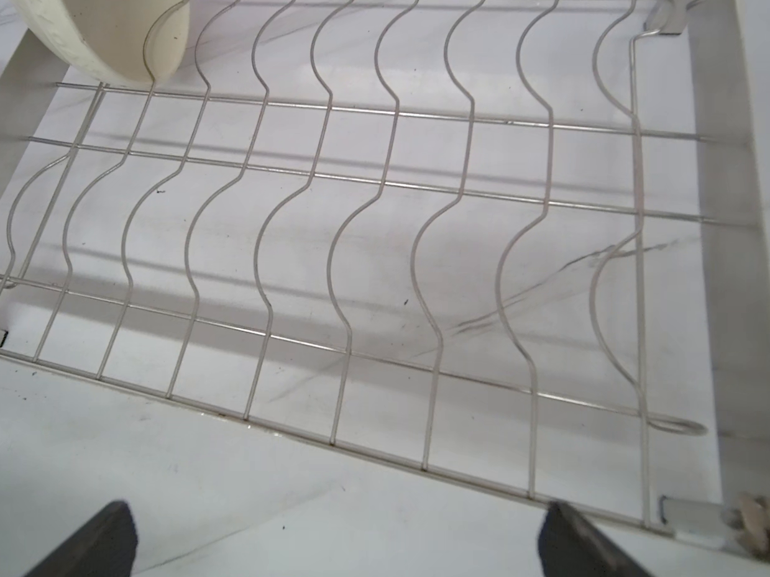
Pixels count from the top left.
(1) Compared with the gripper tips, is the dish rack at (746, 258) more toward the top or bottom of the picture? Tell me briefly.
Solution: The dish rack at (746, 258) is closer to the top edge than the gripper tips.
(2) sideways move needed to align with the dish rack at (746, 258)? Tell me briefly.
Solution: 0.150 metres to the right, more or less.
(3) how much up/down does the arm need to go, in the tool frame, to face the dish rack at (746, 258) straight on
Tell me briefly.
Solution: It's 0.029 metres up.
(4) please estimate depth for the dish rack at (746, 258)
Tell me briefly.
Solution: Depth: 0.149 metres.
